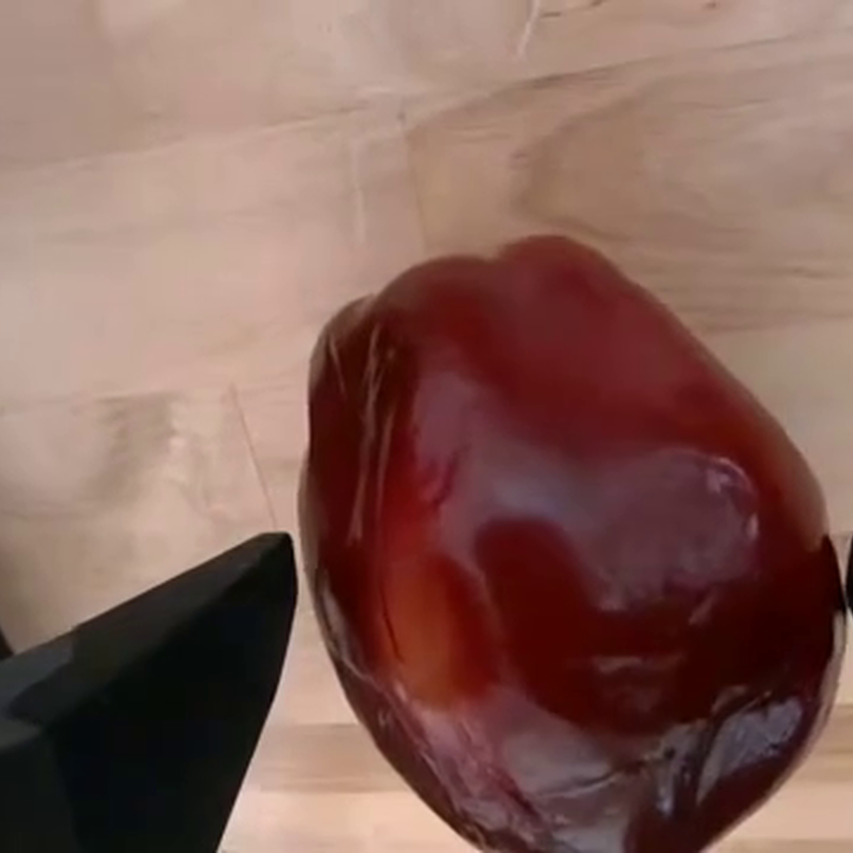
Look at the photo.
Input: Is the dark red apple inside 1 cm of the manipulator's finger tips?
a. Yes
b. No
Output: b
